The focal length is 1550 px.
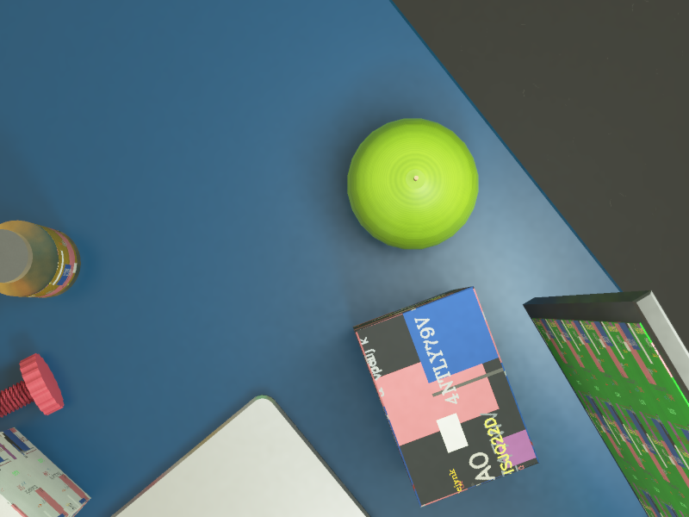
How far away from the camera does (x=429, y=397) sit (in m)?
0.829

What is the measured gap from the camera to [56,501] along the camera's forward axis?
3.008 ft

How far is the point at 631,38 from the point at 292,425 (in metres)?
1.042

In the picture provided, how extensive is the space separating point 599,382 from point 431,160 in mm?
220

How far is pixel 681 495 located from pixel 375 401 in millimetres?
318

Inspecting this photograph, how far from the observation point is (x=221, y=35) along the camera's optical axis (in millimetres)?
1006

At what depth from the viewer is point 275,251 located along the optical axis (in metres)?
1.001

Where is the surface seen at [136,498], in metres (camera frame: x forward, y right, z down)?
(0.985, -0.132, 0.153)

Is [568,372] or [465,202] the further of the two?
[465,202]

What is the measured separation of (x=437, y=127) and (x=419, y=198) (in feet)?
0.162

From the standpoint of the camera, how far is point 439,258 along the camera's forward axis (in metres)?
1.001

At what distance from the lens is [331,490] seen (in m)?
0.984

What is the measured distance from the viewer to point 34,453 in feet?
3.205

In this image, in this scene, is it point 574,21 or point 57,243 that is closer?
point 57,243

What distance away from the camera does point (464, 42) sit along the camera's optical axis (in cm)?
188.1

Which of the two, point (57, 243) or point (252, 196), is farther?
point (252, 196)

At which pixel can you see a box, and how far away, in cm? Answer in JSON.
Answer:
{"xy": [445, 395], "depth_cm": 82.9}

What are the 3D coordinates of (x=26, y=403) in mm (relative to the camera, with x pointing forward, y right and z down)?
(980, -201, 92)
